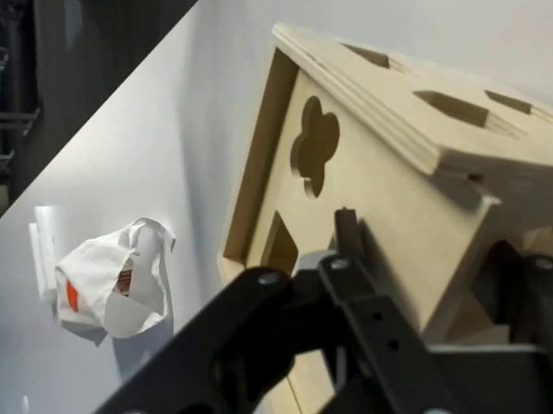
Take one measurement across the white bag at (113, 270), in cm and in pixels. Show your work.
Physical size ≈ 14.5 cm
Edges: (110, 334), (116, 232)
Size in the image = √((116 − 110)² + (334 − 232)²) = 102 px
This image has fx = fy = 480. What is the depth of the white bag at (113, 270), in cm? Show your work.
Depth = focal length × physical size ÷ size in the image = 480 × 14.5 ÷ 102 = 68.2 cm
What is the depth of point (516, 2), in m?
0.278
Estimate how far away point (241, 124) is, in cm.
52.0
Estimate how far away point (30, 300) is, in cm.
133.6
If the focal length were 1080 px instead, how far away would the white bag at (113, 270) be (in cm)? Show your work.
Depth = focal length × physical size ÷ size in the image = 1080 × 14.5 ÷ 102 = 153.5 cm
